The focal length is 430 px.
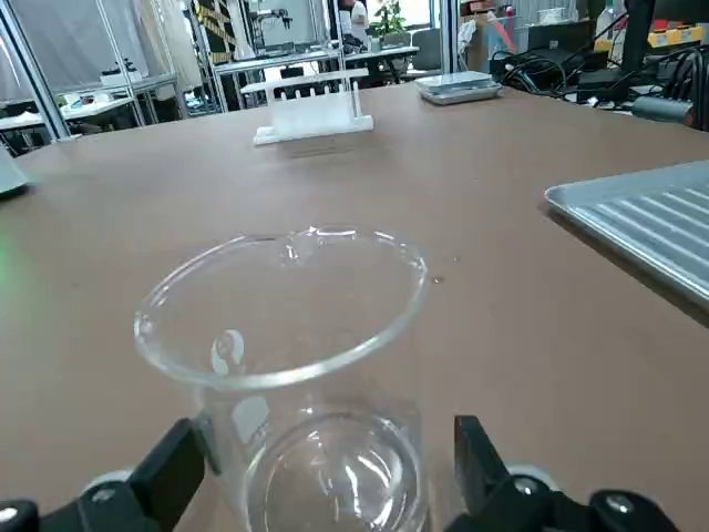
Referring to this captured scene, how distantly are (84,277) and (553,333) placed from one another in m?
0.376

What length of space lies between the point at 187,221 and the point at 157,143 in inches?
23.34

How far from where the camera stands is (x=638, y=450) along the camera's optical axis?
166mm

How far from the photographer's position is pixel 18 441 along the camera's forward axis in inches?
8.36

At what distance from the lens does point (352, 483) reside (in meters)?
0.167

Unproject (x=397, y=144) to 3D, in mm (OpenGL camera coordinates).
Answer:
(63, 189, -658)

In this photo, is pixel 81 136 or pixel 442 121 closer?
pixel 442 121

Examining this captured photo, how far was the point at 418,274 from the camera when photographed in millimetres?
285

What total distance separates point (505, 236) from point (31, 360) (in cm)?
34.4

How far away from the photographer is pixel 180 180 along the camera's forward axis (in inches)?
25.06

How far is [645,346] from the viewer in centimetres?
21.5

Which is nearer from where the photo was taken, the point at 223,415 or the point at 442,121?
the point at 223,415

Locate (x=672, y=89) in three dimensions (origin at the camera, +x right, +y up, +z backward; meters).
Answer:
(0.448, 0.253, -0.602)

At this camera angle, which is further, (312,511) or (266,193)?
(266,193)

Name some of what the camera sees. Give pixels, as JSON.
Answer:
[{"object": "beaker", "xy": [300, 367]}]

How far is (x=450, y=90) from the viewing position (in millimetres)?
913

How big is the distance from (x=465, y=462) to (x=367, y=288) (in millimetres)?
110

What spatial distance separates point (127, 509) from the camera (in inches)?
3.53
